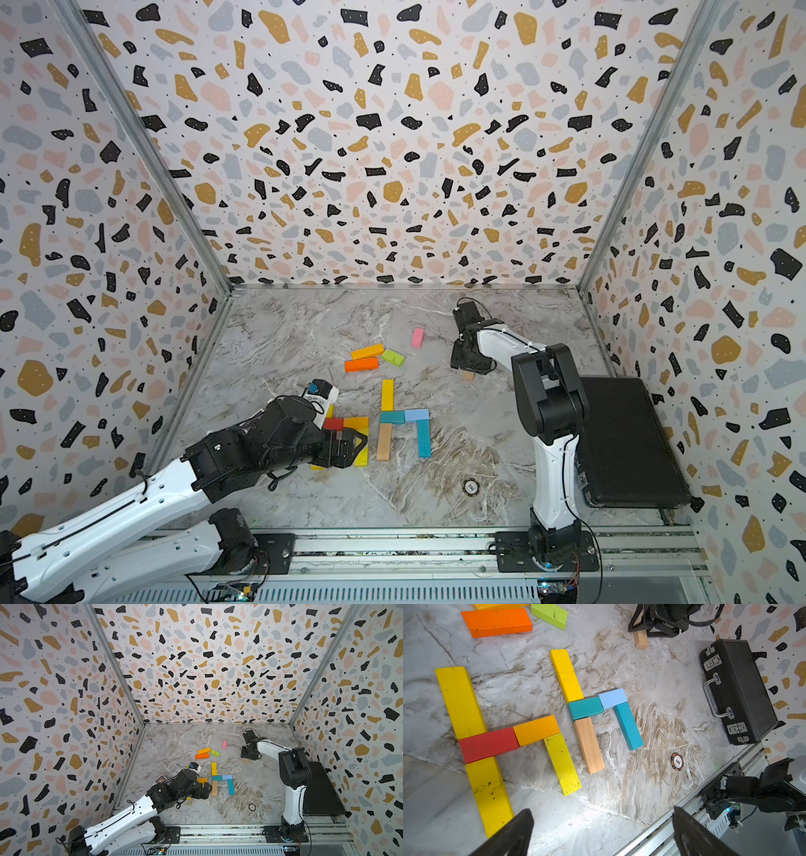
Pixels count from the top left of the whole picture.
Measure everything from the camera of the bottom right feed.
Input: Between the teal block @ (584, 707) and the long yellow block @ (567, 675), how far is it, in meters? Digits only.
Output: 0.061
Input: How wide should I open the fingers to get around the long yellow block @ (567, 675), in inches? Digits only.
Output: 1.3
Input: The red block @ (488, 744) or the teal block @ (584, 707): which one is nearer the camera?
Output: red block
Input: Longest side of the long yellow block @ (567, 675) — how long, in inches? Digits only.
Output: 3.6
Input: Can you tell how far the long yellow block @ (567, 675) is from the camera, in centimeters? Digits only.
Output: 24.8
